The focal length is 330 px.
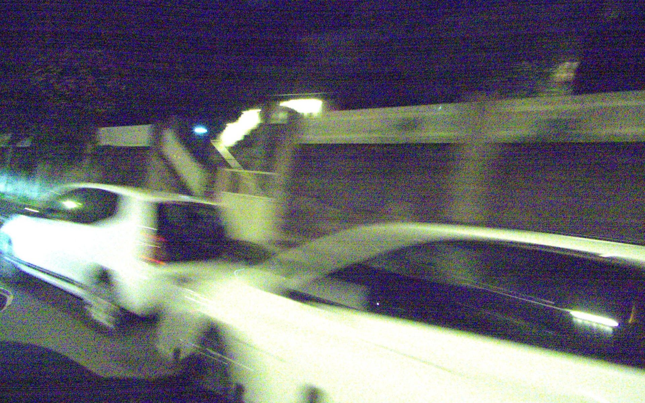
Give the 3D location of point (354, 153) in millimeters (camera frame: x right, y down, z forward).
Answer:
(579, -1040, 6243)

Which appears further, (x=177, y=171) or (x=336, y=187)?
(x=177, y=171)

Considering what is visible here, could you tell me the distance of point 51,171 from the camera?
520 inches

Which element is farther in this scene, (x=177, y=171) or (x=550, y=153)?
(x=177, y=171)

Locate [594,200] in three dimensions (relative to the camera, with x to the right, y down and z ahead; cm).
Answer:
(354, -13, 434)

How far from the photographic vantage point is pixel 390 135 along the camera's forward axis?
6.01 metres

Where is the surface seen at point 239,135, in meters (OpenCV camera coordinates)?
(-2.74, -2.34, 10.70)

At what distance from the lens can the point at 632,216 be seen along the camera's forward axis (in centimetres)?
412

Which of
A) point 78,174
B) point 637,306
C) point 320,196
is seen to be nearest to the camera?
point 637,306

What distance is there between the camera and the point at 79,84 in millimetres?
13079

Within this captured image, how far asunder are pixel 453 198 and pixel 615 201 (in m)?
1.96

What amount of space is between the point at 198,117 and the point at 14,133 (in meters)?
8.76

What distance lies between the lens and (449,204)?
5.24 meters

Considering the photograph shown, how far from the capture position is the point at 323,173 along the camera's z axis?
6539 mm

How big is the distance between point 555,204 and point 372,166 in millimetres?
2826

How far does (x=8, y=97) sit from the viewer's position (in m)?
13.9

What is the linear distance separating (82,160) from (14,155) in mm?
7181

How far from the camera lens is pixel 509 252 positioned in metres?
1.57

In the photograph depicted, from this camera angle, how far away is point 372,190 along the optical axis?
597 centimetres

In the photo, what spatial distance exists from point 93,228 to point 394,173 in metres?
4.36

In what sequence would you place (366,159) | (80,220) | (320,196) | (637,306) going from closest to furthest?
(637,306) → (80,220) → (366,159) → (320,196)

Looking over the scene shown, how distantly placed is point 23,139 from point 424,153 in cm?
1801

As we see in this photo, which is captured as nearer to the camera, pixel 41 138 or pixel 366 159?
pixel 366 159
